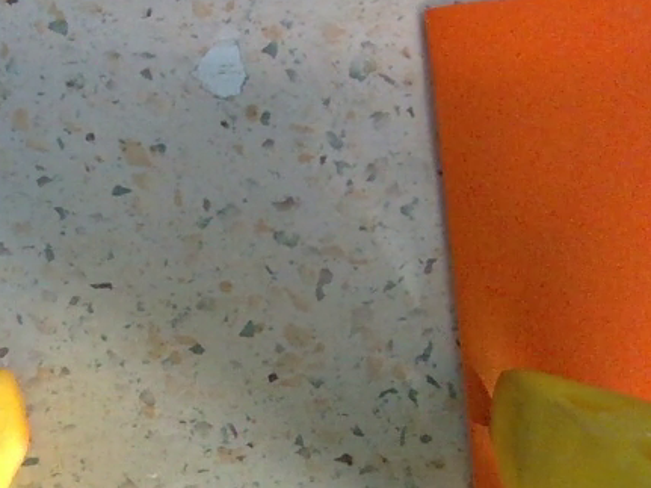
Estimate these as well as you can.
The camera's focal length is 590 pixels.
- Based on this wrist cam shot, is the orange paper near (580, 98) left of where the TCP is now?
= nope
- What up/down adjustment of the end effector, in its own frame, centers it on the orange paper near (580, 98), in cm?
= up: 4.3
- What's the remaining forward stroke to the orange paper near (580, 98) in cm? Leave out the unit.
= 2.3
